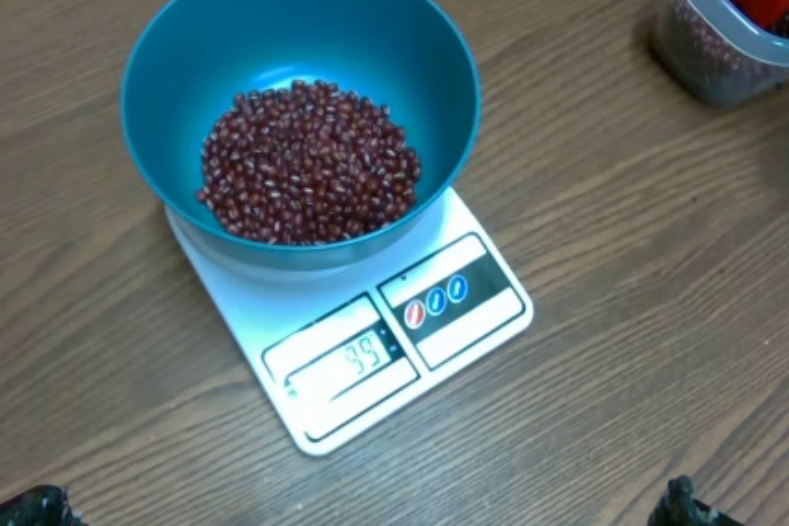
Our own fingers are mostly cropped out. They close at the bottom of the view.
Prompt: How deep is the white kitchen scale at [385, 346] relative to the fingertips, in the gripper's pointing direction? No need to be exact. Don't use digits.
Response: Two hundred fourteen millimetres.

Prompt: Which way is the white kitchen scale at [385, 346] from the fingertips, left or right, and how far? No need to be exact. Don't use digits.
Response: Right by eight millimetres.

